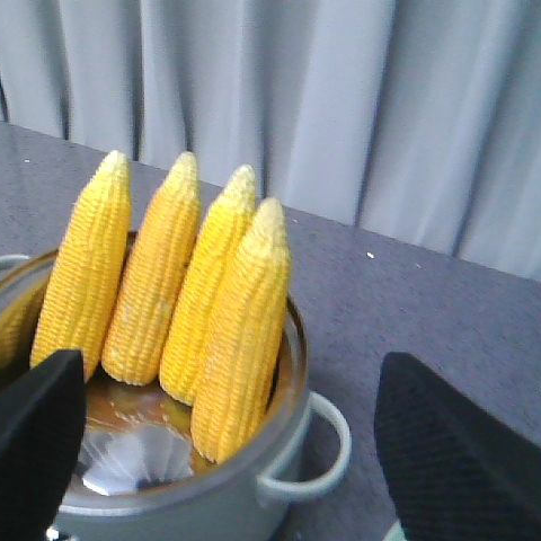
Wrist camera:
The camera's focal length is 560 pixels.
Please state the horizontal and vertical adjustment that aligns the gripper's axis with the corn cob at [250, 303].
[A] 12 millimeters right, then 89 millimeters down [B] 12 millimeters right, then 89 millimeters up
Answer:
A
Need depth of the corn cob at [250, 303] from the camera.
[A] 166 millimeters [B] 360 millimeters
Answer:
B
